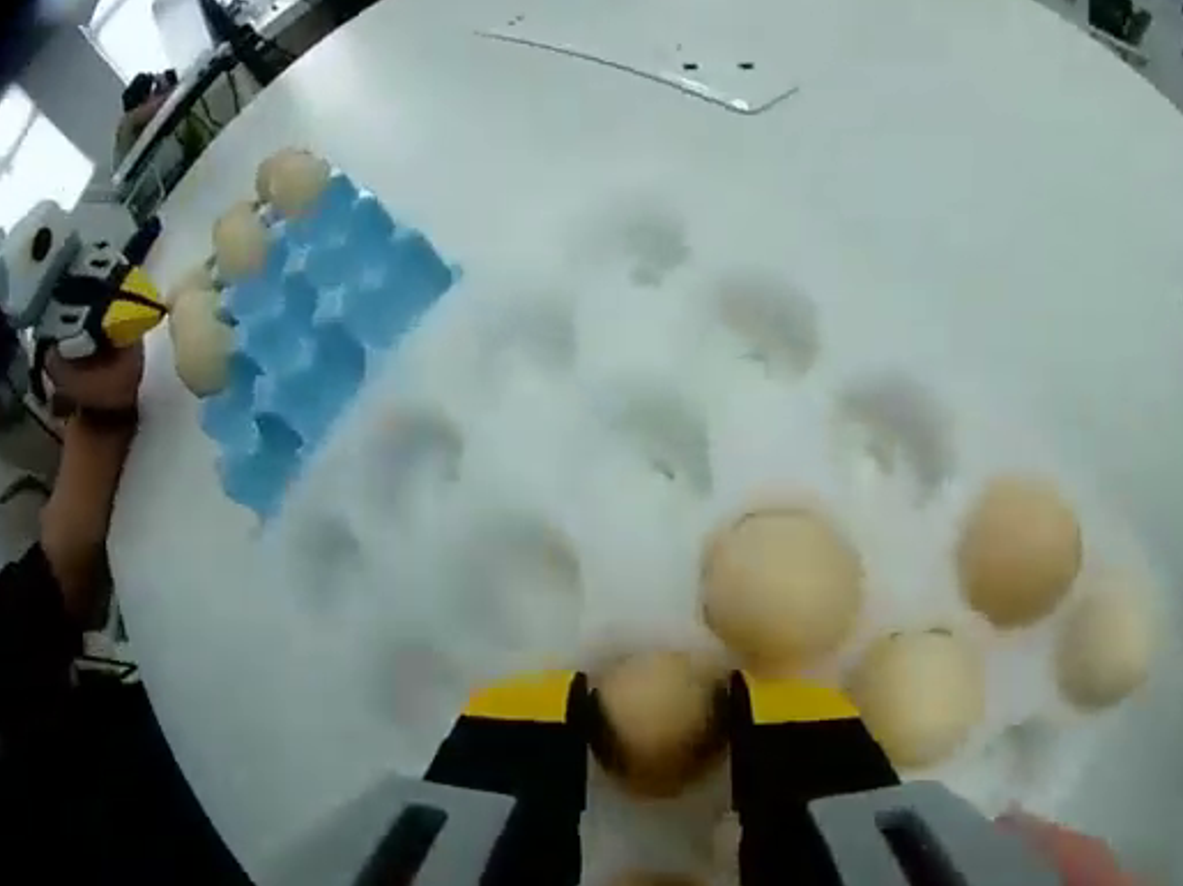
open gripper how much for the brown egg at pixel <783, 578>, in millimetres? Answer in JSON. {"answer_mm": 40}
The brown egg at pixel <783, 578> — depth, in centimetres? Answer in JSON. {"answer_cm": 11.1}
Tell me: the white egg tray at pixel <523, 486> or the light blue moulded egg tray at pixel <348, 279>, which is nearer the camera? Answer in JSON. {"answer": "white egg tray"}
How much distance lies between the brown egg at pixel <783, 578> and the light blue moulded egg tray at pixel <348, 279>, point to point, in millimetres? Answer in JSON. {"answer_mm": 208}
